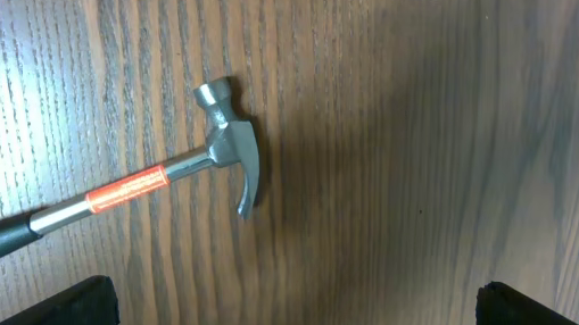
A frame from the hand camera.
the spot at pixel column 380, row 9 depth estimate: 190 millimetres
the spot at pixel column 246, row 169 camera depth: 181 millimetres
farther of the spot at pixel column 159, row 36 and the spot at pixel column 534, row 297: The spot at pixel column 534, row 297
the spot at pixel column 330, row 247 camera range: 212 millimetres
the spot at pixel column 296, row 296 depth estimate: 213 millimetres
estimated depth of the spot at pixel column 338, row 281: 218 millimetres
